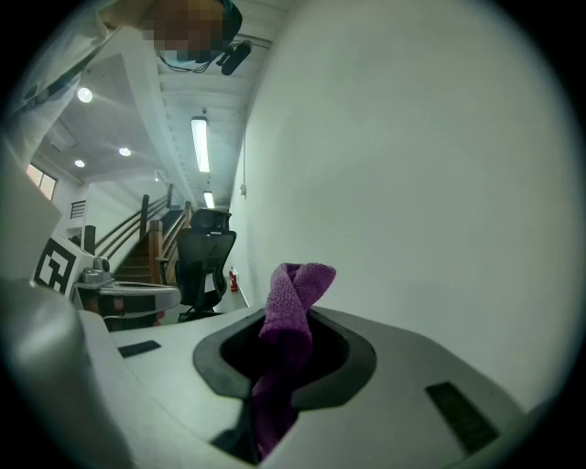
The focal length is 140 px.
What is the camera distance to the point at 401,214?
162 millimetres

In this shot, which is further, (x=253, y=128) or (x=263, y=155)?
(x=253, y=128)

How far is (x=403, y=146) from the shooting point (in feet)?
0.474

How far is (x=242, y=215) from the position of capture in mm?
1451

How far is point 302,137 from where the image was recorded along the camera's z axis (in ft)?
1.215

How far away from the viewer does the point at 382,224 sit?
19.0cm

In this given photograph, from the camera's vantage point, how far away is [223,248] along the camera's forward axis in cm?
109.2

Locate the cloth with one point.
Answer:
(286, 343)

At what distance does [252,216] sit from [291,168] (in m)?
0.645

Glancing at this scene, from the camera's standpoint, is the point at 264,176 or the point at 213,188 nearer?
the point at 264,176

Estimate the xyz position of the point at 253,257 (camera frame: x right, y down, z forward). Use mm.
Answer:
(-300, 171, 1026)

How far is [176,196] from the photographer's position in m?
3.045

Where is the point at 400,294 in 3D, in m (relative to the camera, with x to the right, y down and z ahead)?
(0.156, 0.085, 0.162)

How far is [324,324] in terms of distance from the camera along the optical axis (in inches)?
2.91

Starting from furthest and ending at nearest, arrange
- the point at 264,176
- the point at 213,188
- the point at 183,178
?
the point at 213,188, the point at 183,178, the point at 264,176

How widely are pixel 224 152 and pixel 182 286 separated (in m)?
2.202

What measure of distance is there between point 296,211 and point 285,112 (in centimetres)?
44.6

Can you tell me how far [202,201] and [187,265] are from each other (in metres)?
3.490
